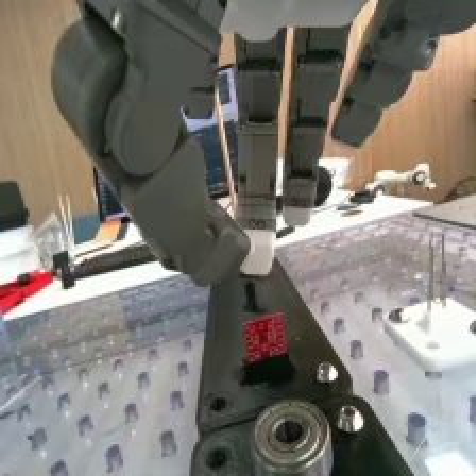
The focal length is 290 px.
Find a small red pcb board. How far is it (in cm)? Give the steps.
Position in the image: (264, 338)
Endpoints: (244, 340), (284, 335)
Apparent size = √((284 − 244)² + (340 − 335)²) = 40 px
Real size ≈ 2.0 cm
Depth = focal length × real size ÷ apparent size = 290 × 2.0 ÷ 40 = 14.5 cm
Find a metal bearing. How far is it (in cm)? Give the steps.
Position in the image: (292, 436)
Endpoints: (253, 437), (330, 437)
Apparent size = 330 − 253 = 77 px
Real size ≈ 2.2 cm
Depth = focal length × real size ÷ apparent size = 290 × 2.2 ÷ 77 = 8.3 cm
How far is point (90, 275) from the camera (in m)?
0.83
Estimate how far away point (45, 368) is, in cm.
22.2
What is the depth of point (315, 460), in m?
0.08
